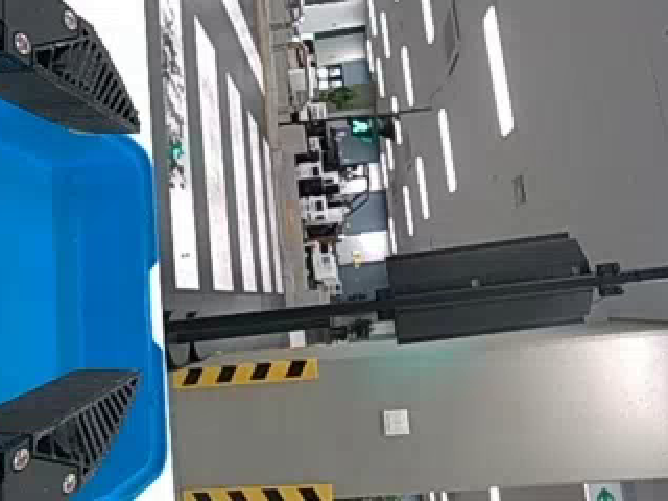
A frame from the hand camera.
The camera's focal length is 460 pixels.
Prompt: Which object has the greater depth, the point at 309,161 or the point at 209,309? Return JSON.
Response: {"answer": "point at 309,161"}

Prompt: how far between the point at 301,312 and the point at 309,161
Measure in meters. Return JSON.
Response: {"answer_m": 6.51}

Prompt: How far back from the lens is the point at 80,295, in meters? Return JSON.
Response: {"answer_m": 0.42}

